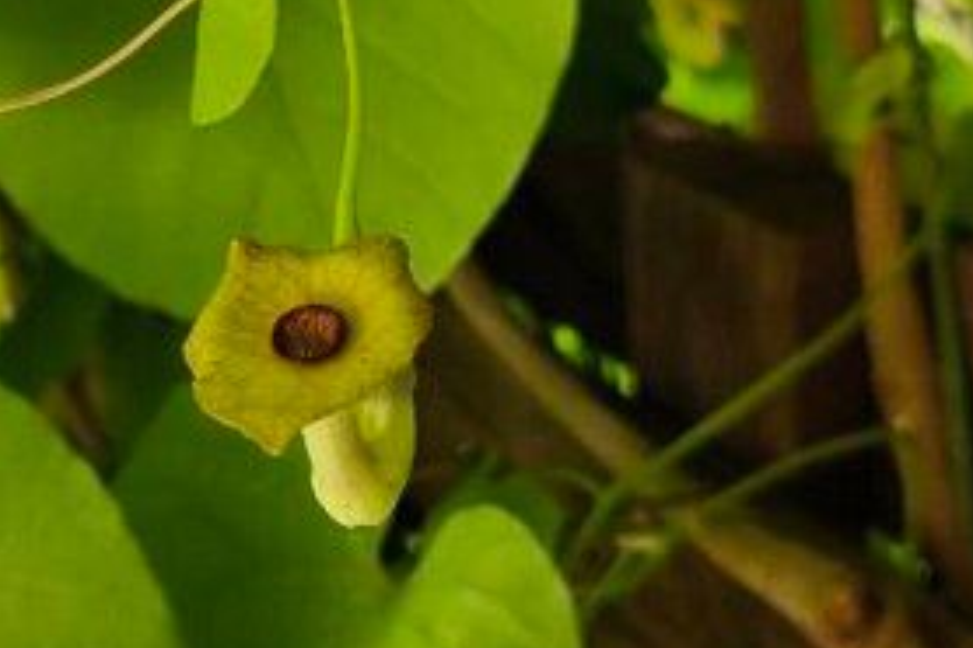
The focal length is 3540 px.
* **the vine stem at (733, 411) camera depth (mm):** 473
